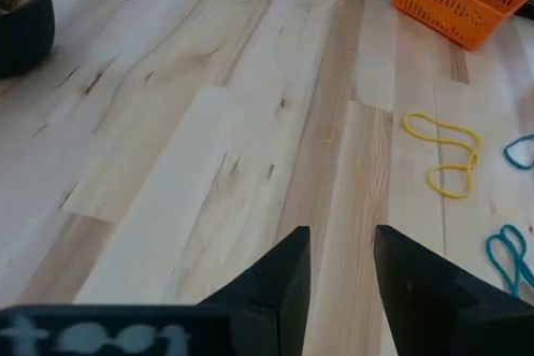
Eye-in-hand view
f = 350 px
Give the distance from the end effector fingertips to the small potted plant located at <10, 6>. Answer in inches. 11.4 in
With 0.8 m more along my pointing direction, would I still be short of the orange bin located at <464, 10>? no
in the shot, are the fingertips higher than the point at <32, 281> yes
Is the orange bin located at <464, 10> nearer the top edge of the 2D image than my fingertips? yes
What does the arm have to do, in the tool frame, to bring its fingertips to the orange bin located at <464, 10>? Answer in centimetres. right by 16.4 cm, then up by 10.5 cm, then forward by 35.3 cm
